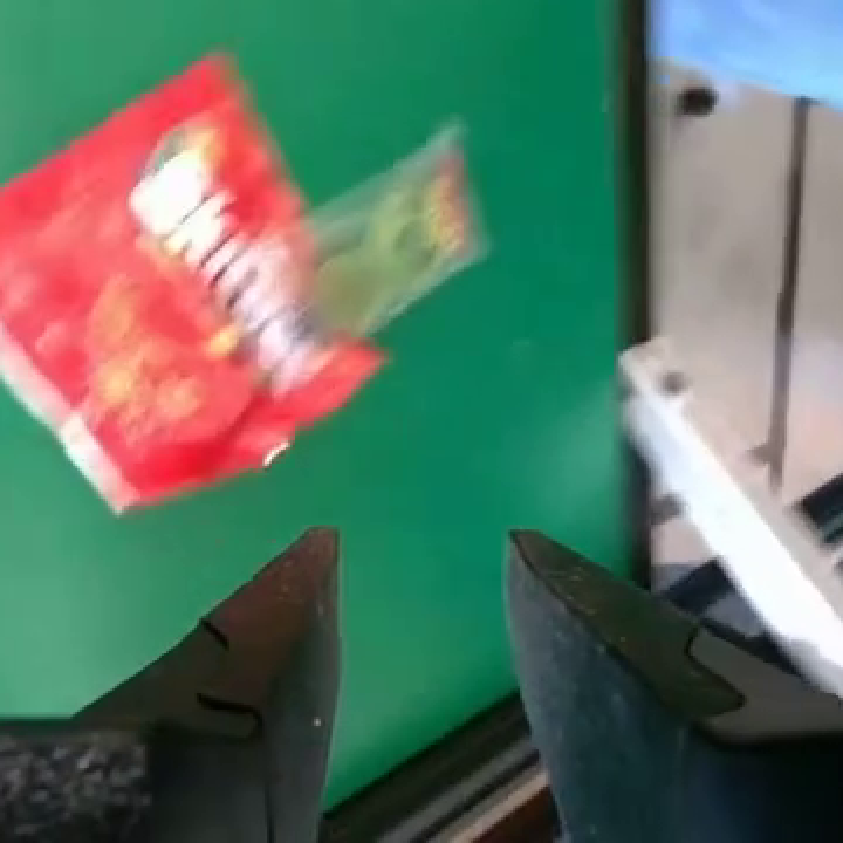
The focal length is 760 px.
> Could you tell me the width of the red packet near <113, 277> (inches)? Use a full sentence.
A gripper closing on the red packet near <113, 277> needs an opening of about 2.9 inches.
> Camera-to-red packet near <113, 277> range (inches)? Use a full sentence.
The depth of the red packet near <113, 277> is 6.1 inches.
